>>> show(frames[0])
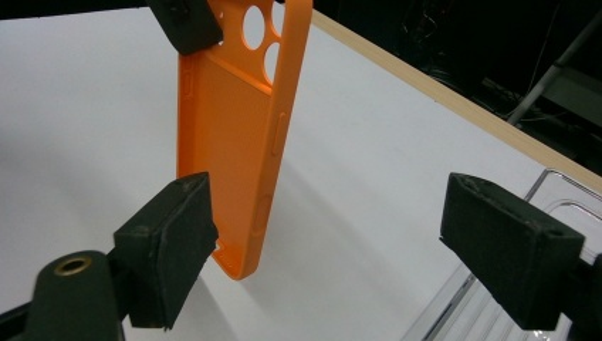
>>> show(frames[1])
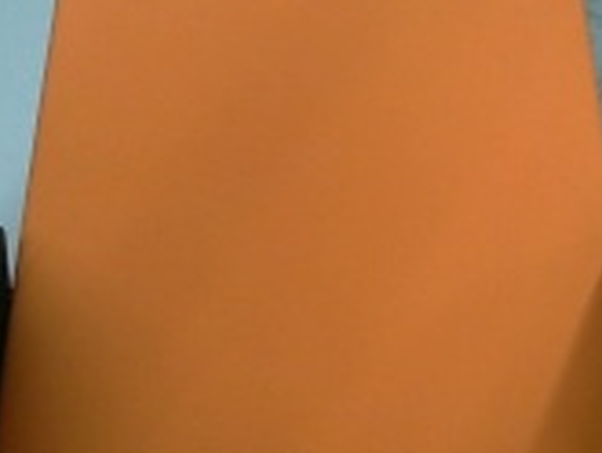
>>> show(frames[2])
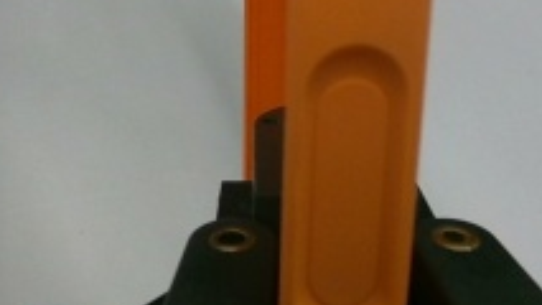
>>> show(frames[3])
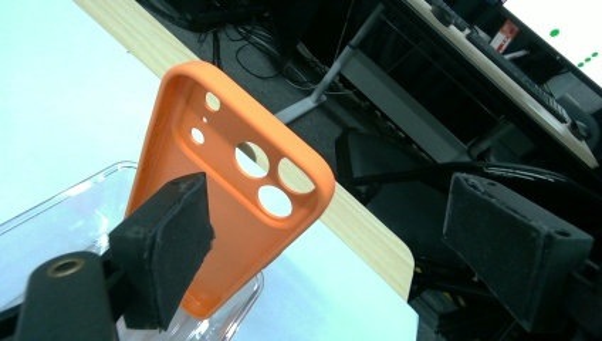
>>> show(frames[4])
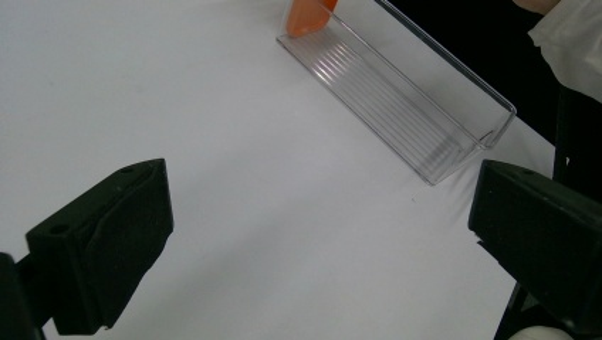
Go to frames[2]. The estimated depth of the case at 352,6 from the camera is 5.0 centimetres.
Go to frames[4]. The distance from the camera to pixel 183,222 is 22.3 centimetres.
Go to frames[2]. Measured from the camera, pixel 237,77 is 26.5 centimetres away.
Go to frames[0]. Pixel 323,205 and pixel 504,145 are 25.9 centimetres apart.
